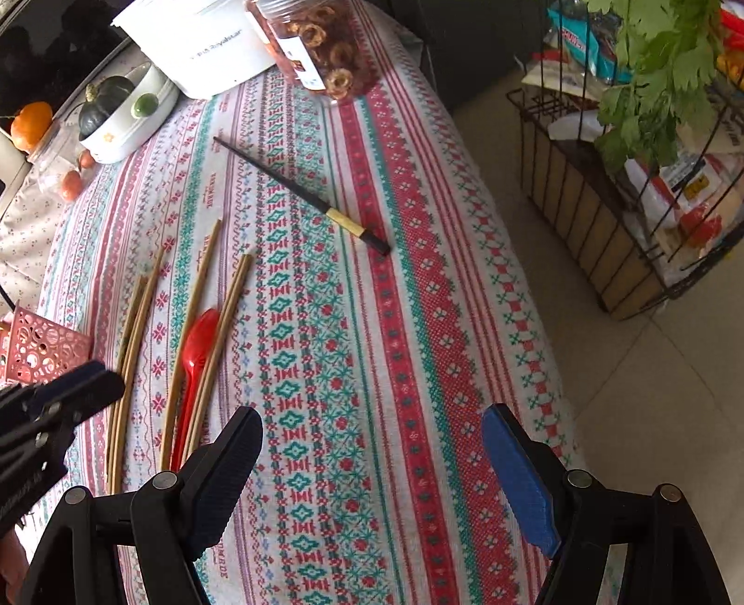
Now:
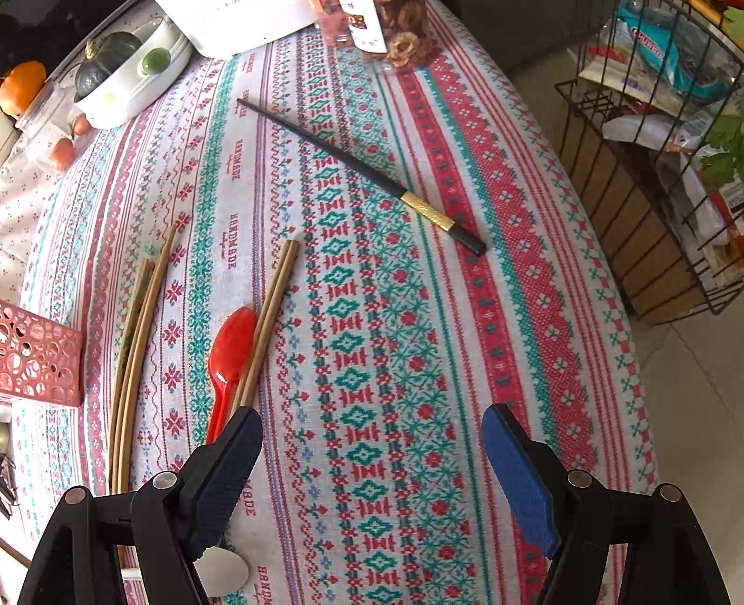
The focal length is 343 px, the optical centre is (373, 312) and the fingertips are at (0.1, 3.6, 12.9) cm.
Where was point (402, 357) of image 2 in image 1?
[321, 341]
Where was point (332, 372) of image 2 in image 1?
[270, 355]
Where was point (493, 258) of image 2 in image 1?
[395, 256]
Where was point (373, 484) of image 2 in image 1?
[299, 459]
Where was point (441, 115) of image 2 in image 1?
[368, 139]
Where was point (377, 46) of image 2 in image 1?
[316, 85]
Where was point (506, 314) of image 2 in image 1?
[401, 301]
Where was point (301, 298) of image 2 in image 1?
[251, 299]
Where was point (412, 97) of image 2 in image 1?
[348, 125]
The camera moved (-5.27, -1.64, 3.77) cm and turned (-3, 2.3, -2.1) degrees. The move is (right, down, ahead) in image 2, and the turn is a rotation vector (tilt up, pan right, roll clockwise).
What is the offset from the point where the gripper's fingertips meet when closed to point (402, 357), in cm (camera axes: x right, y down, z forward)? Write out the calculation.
Match in image 1: (321, 341)
Lens distortion: small
Corrected for the turn = (321, 341) rotated by (3, -2.3, 2.1) degrees = (306, 321)
Parallax in x = 306 - 402 = -96 px
Pixels from centre = 306 - 373 = -67 px
Depth = (focal length · move right - pixels from centre · move ahead) / parallax = (343 · (-5.27) - (-67) · 3.77) / (-96) = (-1807.61 - (-252.59)) / (-96) = -1555.02 / (-96) = 16.2 cm
Right of the camera = (x - centre x) · depth / focal length = (402 - 373) · 16.2 / 343 = 1.4 cm
Down from the camera = (y - centre y) · depth / focal length = (357 - 312) · 16.2 / 343 = 2.1 cm
Offset = (right, down, depth) - fingertips = (1.4, 2.1, 16.2) - (0.1, 3.6, 12.9) = (1.3, -1.5, 3.3) cm
Between the fingers? no
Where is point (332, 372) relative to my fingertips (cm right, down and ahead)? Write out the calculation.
Match in image 1: (270, 355)
Lens distortion: small
Corrected for the turn = (270, 355) rotated by (3, -2.3, 2.1) degrees = (254, 333)
Parallax in x = 254 - 332 = -78 px
Pixels from centre = 254 - 373 = -119 px
Depth = (focal length · move right - pixels from centre · move ahead) / parallax = (343 · (-5.27) - (-119) · 3.77) / (-78) = (-1807.61 - (-448.63)) / (-78) = -1358.98 / (-78) = 17.4 cm
Right of the camera = (x - centre x) · depth / focal length = (332 - 373) · 17.4 / 343 = -2.1 cm
Down from the camera = (y - centre y) · depth / focal length = (372 - 312) · 17.4 / 343 = 3.0 cm
Offset = (right, down, depth) - fingertips = (-2.1, 3.0, 17.4) - (0.1, 3.6, 12.9) = (-2.2, -0.6, 4.5) cm
Between the fingers? no
